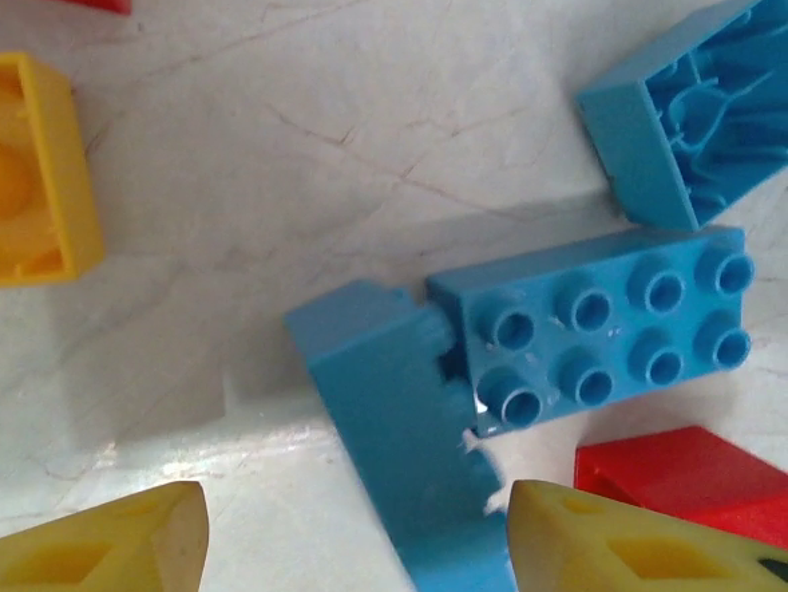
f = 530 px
**Question:** Please state how far the yellow lego near (x=14, y=208) has to travel left/right, up/down and forward/back, in directions relative to the camera, to get to the long blue studded brick near (x=581, y=326).
**Answer:** Right: 97 mm, then down: 19 mm, then forward: 19 mm

**Question:** With the red lego near (x=685, y=473) as reference, answer right or left: where is the yellow lego near (x=14, y=208) in the image?
**Answer:** Left

**Question:** Which way across the photo must the blue lego near (x=688, y=118) be dragged so that it reaches the yellow lego near (x=14, y=208)? Answer right or left.
**Answer:** Left

**Question:** To reach the red lego near (x=685, y=473), which is stationary, would the yellow lego near (x=14, y=208) move closer to the camera or farther from the camera?
**Answer:** Farther

